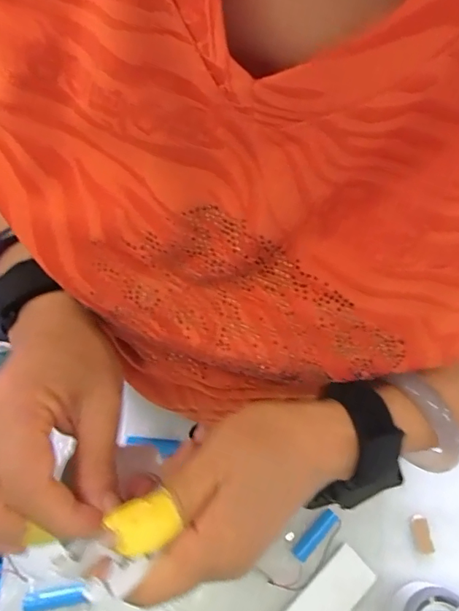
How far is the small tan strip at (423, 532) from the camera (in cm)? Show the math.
Edges: (416, 514), (426, 555)
True span ≈ 3.8 cm
Apparent span = √((426 - 416)² + (555 - 514)²) = 42 px
Focal length ≈ 470 px
Depth = focal length × true span / apparent span = 470 × 3.8 / 42 = 42.5 cm
